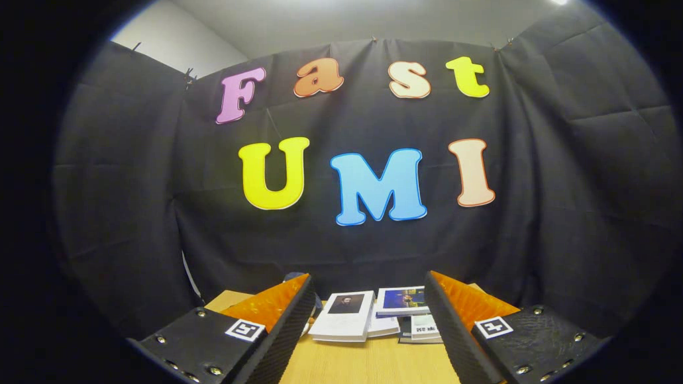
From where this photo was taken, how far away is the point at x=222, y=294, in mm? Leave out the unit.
830
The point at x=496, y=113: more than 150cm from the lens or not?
No
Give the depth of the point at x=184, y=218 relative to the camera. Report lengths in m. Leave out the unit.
0.958
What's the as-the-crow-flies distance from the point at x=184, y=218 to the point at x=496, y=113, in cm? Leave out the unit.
168.1
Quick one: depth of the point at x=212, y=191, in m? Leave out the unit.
0.931
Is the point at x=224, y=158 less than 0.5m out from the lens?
No
